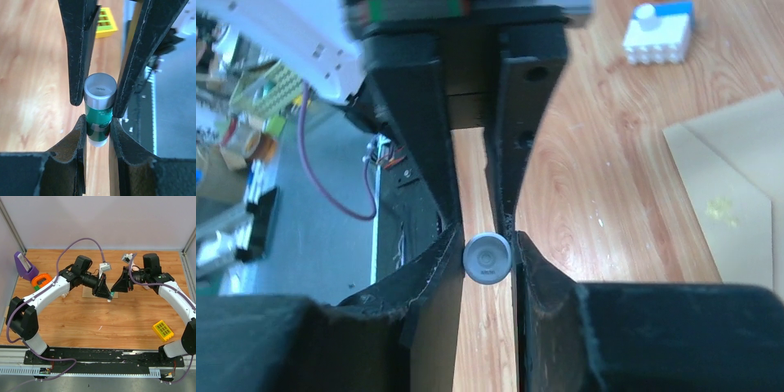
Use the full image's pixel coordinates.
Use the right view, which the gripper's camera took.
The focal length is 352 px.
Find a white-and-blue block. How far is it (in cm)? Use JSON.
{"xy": [658, 31], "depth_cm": 39.7}
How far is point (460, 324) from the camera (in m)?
0.423
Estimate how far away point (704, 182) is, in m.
0.342
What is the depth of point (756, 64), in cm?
35.9
